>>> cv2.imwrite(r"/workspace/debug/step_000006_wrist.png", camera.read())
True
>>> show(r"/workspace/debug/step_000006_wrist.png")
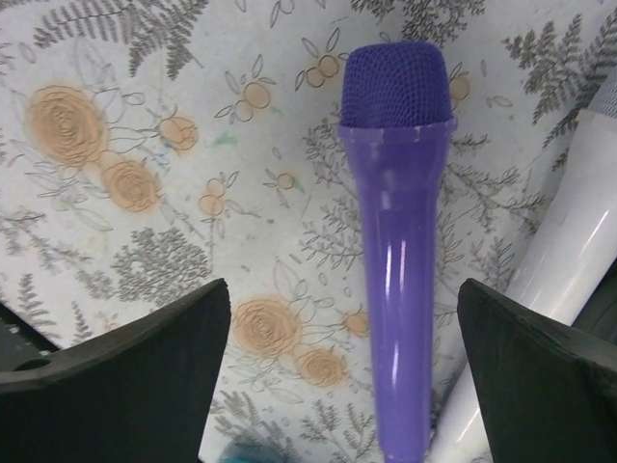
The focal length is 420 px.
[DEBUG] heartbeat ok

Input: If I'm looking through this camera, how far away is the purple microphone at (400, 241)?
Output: ~0.177 m.
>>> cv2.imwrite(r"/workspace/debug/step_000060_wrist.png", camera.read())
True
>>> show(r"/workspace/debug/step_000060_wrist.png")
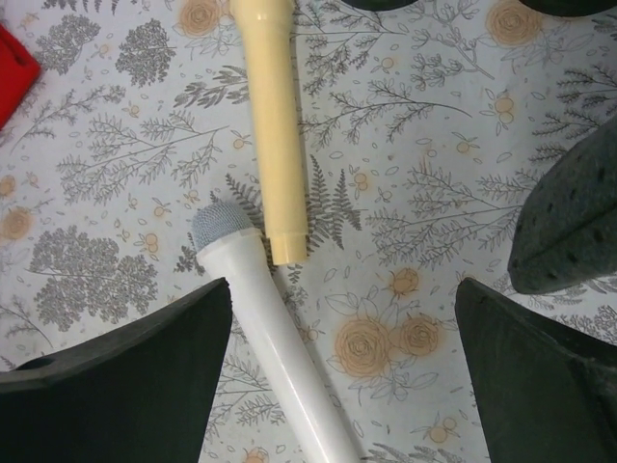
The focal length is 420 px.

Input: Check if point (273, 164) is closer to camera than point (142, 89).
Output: Yes.
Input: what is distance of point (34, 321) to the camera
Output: ~0.381 m.
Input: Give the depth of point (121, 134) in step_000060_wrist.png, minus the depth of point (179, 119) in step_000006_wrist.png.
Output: 0.171 m.
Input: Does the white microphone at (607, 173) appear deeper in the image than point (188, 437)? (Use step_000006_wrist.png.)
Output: Yes.
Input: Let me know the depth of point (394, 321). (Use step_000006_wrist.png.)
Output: ~0.196 m.
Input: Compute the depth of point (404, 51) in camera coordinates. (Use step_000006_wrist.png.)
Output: ~0.150 m.
